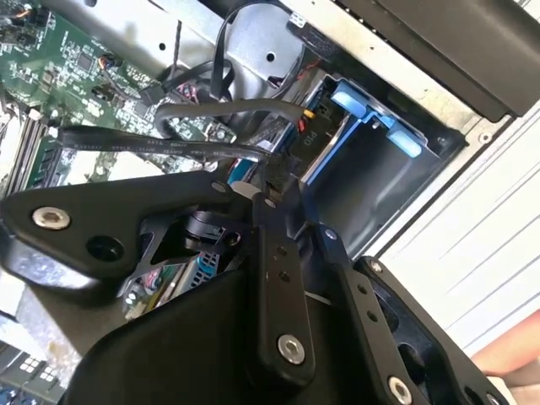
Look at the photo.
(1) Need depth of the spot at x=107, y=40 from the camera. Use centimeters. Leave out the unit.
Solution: 28.7
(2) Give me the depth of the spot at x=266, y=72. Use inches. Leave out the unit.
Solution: 8.0
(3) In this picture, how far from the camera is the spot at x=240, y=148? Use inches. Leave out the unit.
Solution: 6.0
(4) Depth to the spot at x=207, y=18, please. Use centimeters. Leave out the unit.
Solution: 19.3
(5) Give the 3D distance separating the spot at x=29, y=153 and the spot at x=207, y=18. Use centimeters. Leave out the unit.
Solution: 22.8
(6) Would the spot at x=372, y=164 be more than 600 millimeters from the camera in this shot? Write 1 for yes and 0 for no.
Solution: 0
